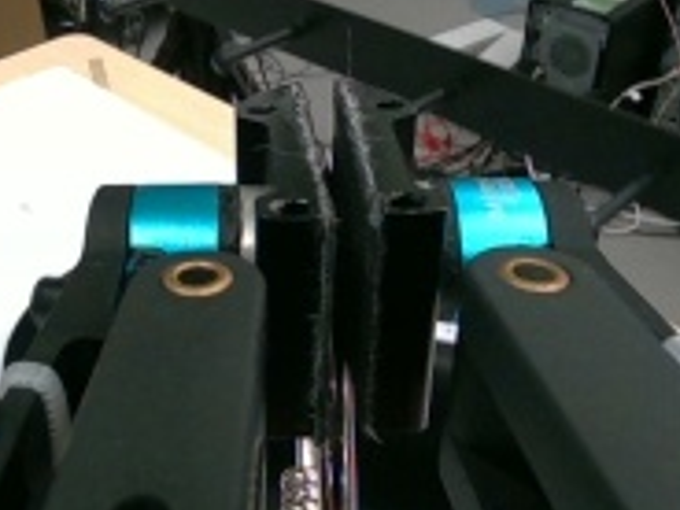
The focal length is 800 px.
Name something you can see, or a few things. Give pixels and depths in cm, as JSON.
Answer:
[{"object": "black crossbar", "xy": [504, 105], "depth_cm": 24.6}]

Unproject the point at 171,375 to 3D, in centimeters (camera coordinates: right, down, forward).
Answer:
(-1.3, 0.9, 6.3)

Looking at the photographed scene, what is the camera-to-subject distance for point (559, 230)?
94 millimetres

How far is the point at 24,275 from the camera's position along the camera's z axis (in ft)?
1.502

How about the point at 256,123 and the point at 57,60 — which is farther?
the point at 57,60

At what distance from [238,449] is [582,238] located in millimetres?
52

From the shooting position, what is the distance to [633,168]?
0.227 metres

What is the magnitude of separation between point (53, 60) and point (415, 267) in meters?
0.706

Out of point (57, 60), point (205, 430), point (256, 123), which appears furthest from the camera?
point (57, 60)

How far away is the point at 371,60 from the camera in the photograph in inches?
10.72

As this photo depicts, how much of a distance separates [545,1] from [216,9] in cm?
134.0

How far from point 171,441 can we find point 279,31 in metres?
0.256

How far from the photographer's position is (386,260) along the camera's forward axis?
0.288 feet

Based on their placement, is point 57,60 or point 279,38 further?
point 57,60

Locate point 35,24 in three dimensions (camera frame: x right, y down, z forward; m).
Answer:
(-0.775, -0.587, 1.937)

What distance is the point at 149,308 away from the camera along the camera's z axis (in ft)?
0.231

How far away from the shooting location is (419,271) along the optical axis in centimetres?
8.9

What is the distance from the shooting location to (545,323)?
2.85 inches
